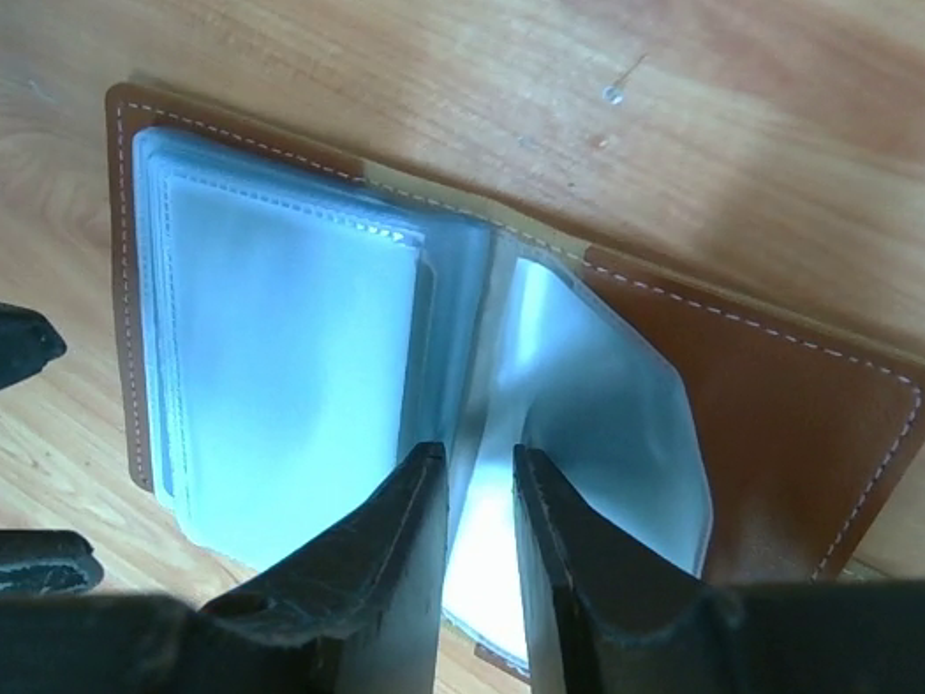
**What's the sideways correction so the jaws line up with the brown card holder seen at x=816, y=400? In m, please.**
right by 0.059

